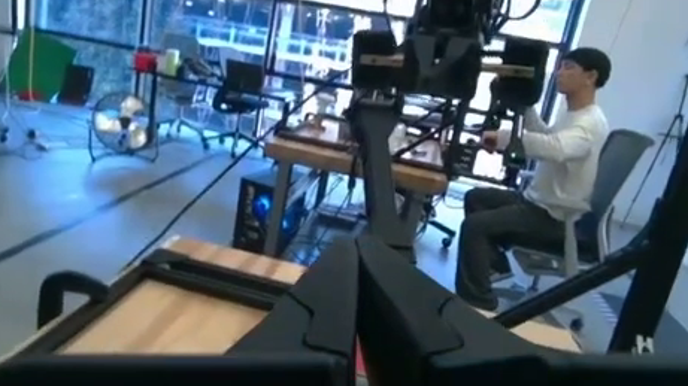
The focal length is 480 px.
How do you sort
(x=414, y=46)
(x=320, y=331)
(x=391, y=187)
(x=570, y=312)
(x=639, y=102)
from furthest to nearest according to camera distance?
1. (x=639, y=102)
2. (x=570, y=312)
3. (x=391, y=187)
4. (x=414, y=46)
5. (x=320, y=331)

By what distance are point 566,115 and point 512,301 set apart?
3.259 ft

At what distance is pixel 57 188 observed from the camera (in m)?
3.34

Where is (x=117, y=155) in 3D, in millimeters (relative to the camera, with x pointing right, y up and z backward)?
(-2096, 343, -4314)

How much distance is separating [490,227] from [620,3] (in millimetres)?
2840

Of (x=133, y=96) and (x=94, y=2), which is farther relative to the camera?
(x=94, y=2)

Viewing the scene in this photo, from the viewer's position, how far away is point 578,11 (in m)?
4.37

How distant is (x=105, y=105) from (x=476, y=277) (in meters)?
3.67

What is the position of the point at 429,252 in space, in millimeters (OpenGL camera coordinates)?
(577, -408, -3384)

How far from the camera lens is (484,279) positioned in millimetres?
2446

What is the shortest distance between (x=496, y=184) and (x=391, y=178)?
5.787 ft

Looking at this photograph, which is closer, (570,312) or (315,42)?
(570,312)

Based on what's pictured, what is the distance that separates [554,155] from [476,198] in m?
0.44

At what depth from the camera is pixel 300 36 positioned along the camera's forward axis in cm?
477.5

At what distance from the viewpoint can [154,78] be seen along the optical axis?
457.9 centimetres

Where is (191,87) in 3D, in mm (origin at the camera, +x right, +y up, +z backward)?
(-1558, 1082, -4809)

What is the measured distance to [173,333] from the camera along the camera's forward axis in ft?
2.16

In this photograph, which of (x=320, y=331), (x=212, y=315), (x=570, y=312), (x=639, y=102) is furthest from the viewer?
(x=639, y=102)

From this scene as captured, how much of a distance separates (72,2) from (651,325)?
5958mm

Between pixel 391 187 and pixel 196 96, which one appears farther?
pixel 196 96

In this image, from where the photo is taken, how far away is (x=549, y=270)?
2392mm

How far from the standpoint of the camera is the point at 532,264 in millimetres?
2402

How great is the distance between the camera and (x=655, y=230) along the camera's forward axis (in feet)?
2.13
